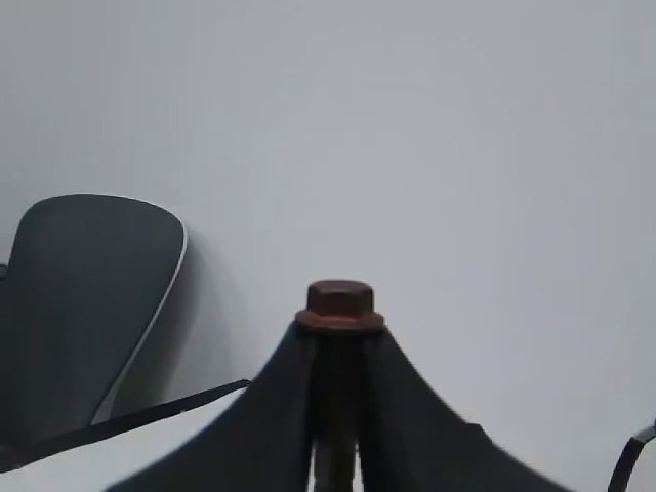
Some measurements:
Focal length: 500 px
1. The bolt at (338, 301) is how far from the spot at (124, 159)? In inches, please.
40.8 in.
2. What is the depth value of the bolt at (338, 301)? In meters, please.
0.114 m.
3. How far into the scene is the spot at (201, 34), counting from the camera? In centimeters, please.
90.2 cm.
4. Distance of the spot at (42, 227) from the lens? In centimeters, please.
105.9 cm.
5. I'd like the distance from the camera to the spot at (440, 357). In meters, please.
0.686 m.
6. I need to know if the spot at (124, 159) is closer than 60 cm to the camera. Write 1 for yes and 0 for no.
0
